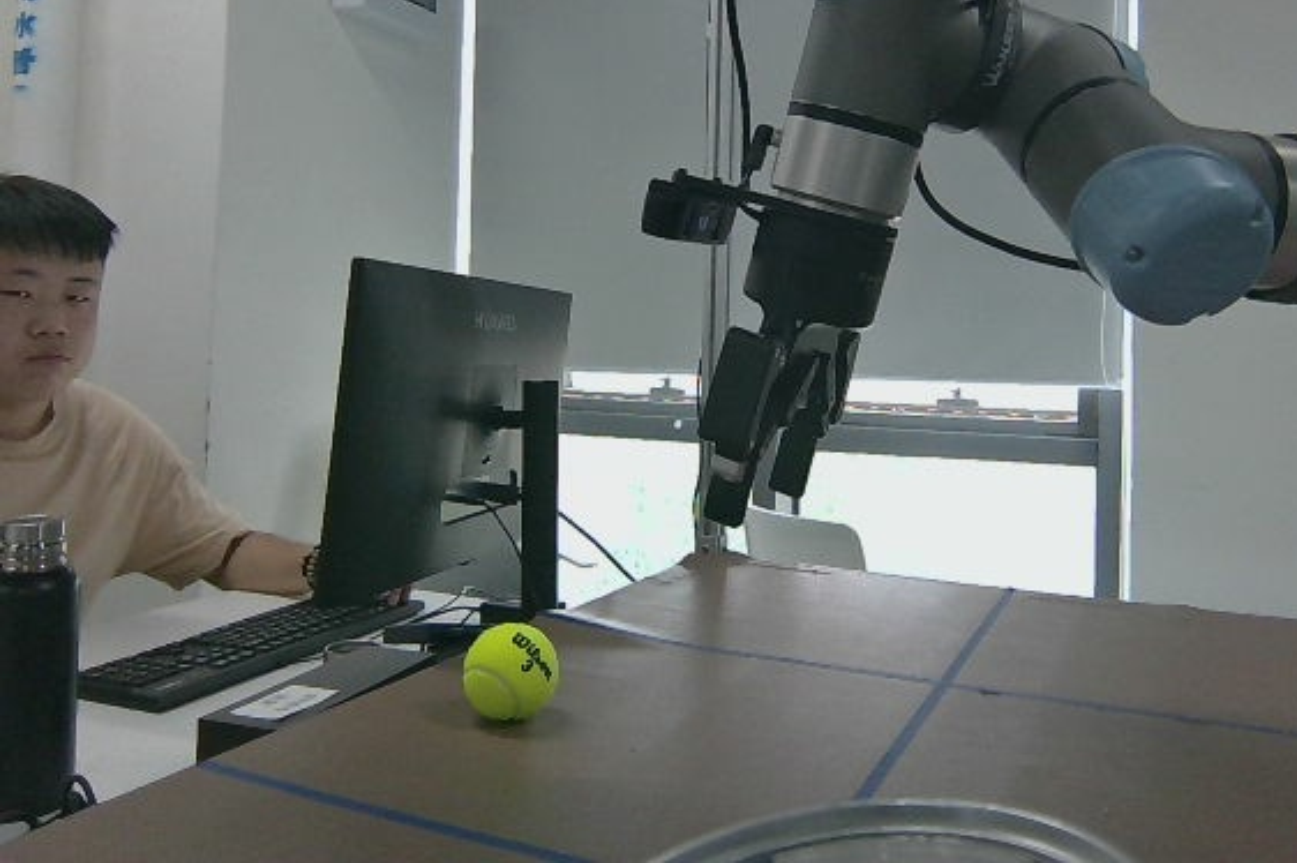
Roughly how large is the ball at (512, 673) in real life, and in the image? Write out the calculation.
Physical size ≈ 6.5 cm
Edge pixels: (512, 624), (512, 718)
Size in pixels = 718 - 624 = 94 px
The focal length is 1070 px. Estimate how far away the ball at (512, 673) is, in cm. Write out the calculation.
Depth = focal length · physical size / size in pixels = 1070 · 6.5 / 94 = 74.0 cm
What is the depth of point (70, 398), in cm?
134.4
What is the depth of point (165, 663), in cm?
114.2
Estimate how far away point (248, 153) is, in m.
2.22
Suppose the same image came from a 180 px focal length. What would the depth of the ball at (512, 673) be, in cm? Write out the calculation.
Depth = focal length · physical size / size in pixels = 180 · 6.5 / 94 = 12.4 cm
